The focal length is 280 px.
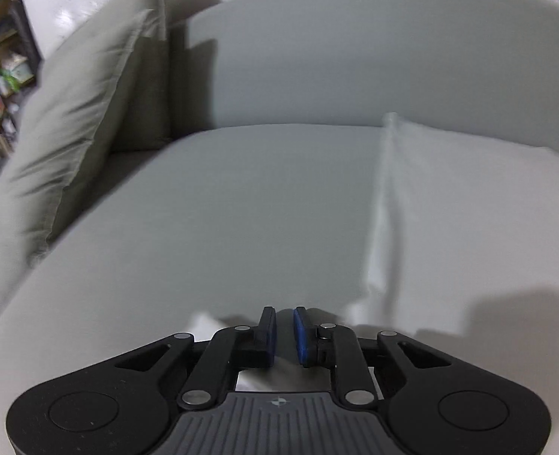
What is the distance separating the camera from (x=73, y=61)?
0.342 m

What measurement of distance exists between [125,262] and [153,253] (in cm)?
3.3

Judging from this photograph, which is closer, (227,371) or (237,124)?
(227,371)

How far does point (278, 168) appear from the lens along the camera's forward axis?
0.940 ft

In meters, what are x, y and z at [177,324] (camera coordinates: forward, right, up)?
(0.165, -0.066, -0.061)

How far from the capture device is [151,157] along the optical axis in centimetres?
43.4

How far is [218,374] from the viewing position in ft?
0.223

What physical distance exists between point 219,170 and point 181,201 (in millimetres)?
61

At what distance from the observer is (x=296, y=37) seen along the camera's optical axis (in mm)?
345

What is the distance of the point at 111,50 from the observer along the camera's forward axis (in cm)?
32.5

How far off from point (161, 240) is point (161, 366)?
0.188m

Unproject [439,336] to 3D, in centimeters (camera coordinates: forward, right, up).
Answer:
(12.2, 8.4, -5.5)

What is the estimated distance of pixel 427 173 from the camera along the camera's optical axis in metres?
0.225

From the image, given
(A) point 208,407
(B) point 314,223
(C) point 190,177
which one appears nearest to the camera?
(A) point 208,407

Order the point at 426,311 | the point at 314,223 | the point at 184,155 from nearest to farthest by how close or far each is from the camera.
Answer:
the point at 426,311 < the point at 314,223 < the point at 184,155

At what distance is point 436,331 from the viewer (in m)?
0.124

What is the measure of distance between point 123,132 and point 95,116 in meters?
0.131

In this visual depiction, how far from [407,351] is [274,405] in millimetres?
52

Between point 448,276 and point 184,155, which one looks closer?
point 448,276

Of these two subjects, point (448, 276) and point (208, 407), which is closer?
point (208, 407)

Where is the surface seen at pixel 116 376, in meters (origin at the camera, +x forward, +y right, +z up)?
(0.059, -0.045, -0.040)

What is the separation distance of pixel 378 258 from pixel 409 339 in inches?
3.50

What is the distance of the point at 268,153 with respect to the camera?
318 millimetres
